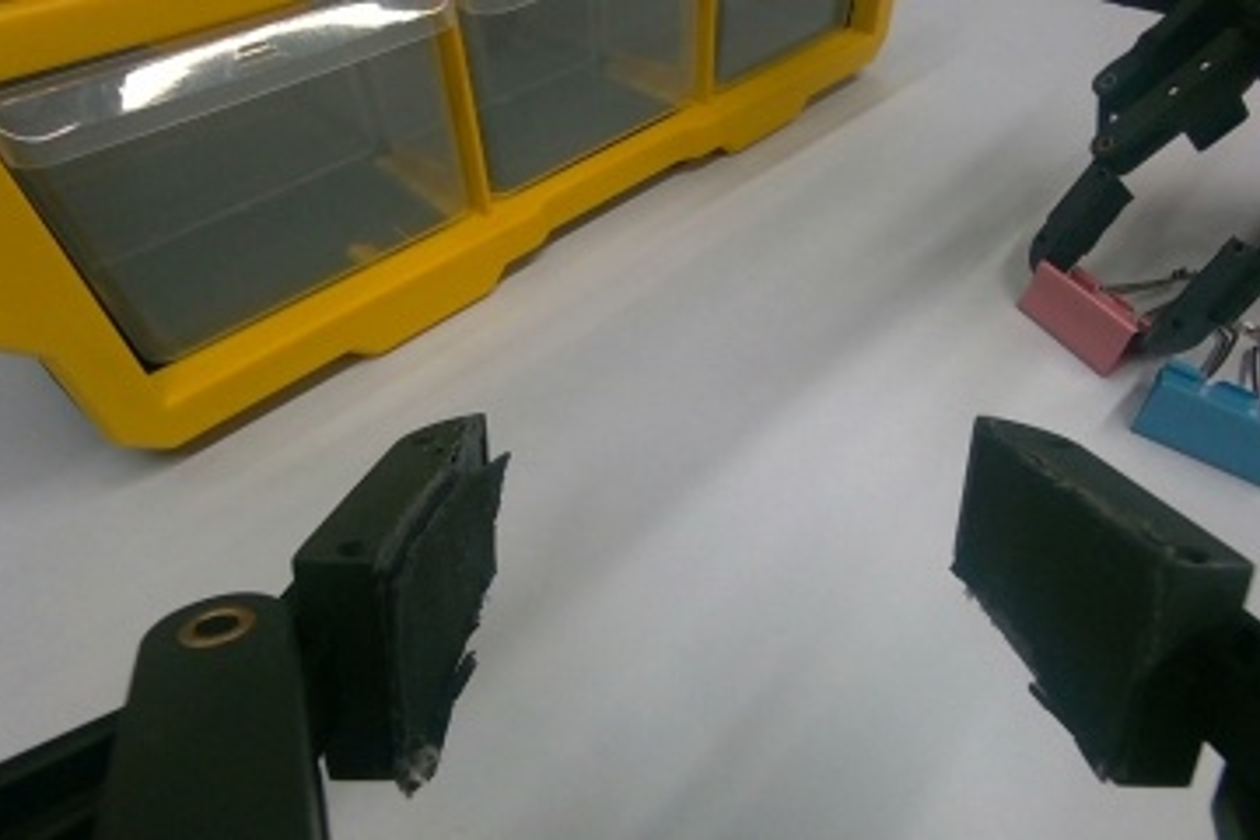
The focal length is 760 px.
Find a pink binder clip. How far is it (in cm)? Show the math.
Pixel: (1076, 309)
Endpoints: (1036, 274), (1125, 348)
Span in the image = √((1125 − 1036)² + (348 − 274)²) = 116 px
Actual span ≈ 3.9 cm
Distance = focal length × actual span / span in the image = 760 × 3.9 / 116 = 25.6 cm
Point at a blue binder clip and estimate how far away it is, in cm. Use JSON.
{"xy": [1219, 421], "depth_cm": 21.9}
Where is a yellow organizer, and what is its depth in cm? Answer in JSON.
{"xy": [243, 180], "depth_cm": 20.8}
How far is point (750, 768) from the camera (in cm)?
17.2
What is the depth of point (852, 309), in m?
0.279
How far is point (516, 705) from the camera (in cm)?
18.1
